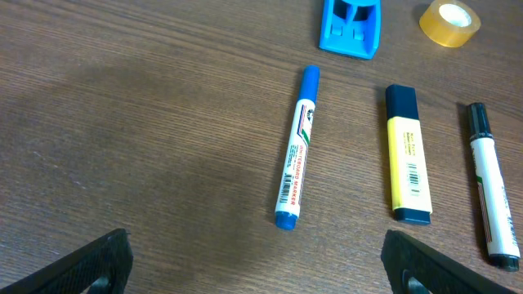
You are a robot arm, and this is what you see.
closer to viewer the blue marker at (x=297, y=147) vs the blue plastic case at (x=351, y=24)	blue marker
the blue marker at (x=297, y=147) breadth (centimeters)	1.4
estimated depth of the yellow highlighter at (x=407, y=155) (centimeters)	19.8
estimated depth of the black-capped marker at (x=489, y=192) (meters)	0.196
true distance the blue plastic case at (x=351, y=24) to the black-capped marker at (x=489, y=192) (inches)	7.5
